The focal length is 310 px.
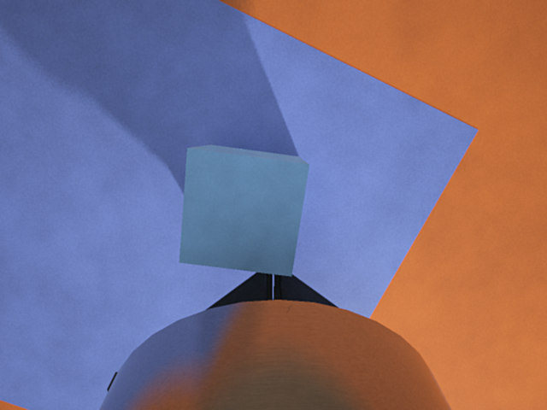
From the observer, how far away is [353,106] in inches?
5.25

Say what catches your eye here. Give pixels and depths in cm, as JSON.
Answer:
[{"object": "block", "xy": [242, 209], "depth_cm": 10.2}]

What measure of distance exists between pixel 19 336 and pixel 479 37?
25.9 cm

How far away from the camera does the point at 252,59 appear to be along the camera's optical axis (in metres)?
0.129

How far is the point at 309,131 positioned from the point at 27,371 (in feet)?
0.631

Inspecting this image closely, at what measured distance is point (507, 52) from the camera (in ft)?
0.424

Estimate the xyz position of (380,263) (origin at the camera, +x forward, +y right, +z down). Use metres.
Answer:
(0.150, 0.053, 0.029)

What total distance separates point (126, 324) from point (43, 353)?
48 mm

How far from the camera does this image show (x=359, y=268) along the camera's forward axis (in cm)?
15.0

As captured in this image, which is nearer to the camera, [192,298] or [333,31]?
[333,31]

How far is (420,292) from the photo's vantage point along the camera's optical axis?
154 mm

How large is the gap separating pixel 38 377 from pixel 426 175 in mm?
223

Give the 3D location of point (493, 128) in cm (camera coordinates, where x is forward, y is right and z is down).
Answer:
(13.6, 9.8, -3.4)

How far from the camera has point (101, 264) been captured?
149 mm

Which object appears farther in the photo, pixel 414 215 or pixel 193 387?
pixel 414 215

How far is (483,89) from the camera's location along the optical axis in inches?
5.21

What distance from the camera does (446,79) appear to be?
0.131m

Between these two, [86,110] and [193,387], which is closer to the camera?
[193,387]
